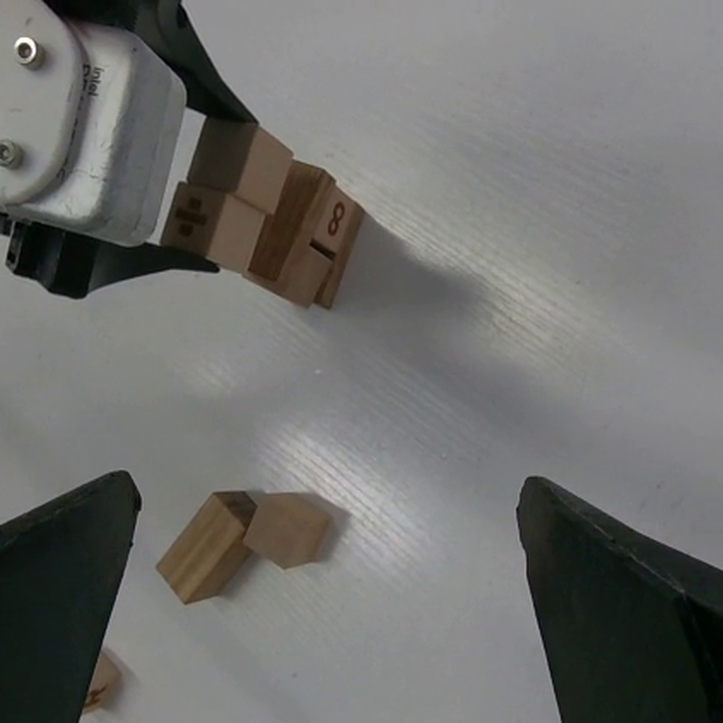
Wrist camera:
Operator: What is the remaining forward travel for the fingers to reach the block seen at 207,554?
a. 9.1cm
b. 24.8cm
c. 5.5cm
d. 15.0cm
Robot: a.
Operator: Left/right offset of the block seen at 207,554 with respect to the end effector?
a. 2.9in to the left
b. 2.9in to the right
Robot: a.
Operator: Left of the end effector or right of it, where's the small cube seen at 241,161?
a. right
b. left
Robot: b.
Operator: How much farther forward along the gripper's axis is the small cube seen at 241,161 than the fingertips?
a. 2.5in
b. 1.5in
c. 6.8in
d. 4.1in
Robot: c.
